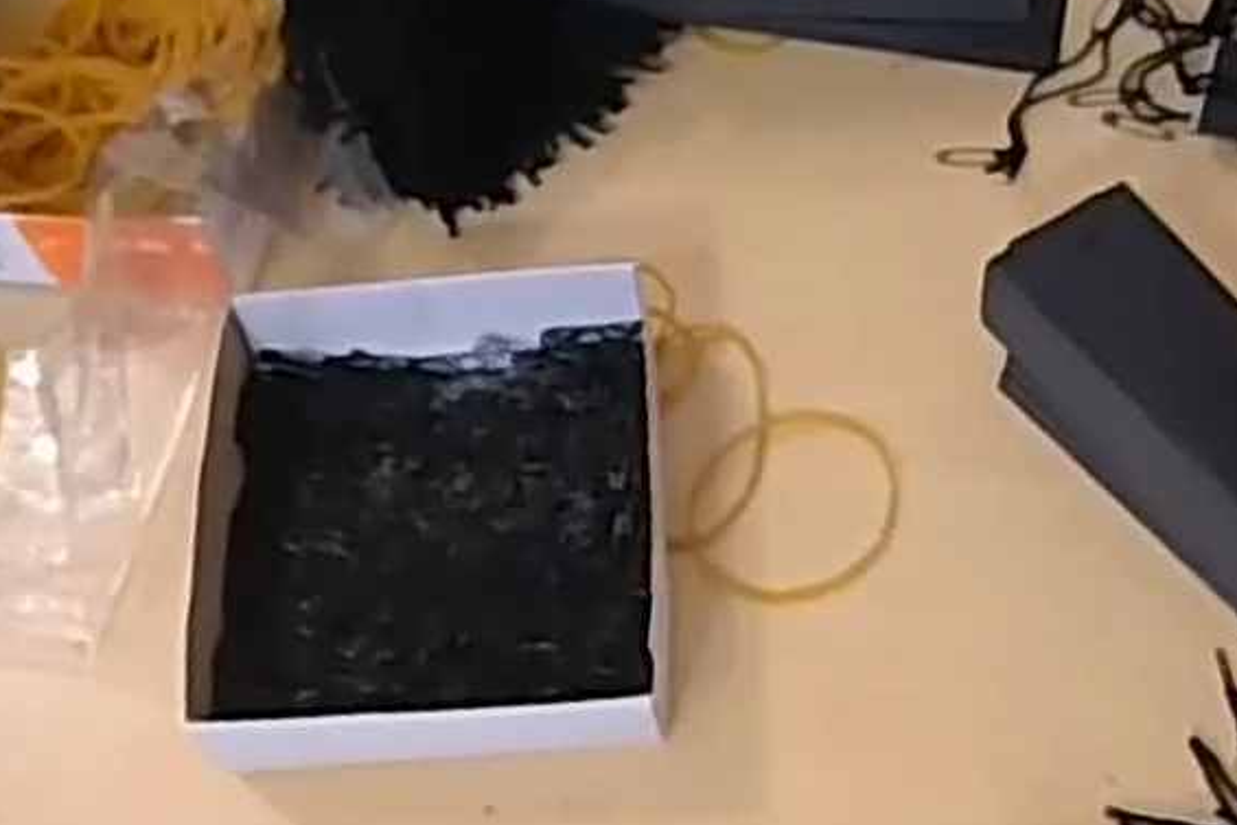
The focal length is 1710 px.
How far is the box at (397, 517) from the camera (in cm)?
37.9
